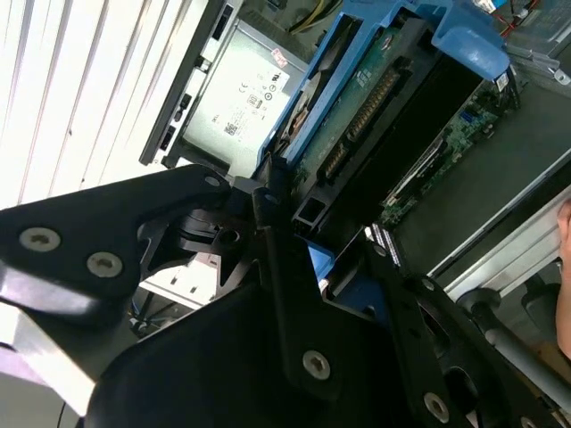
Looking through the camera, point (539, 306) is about 717 millimeters away.
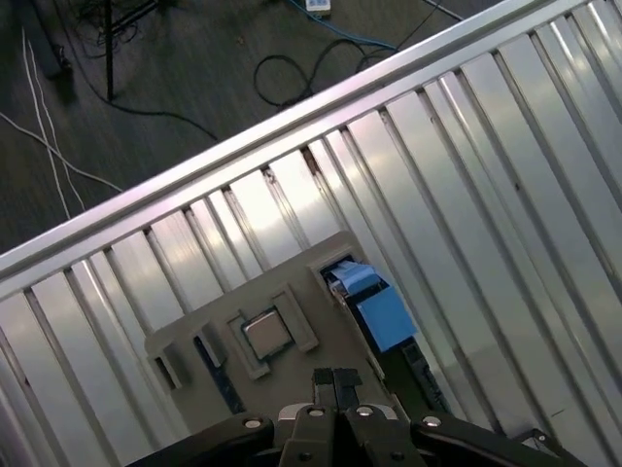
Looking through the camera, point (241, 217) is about 357 millimeters away.
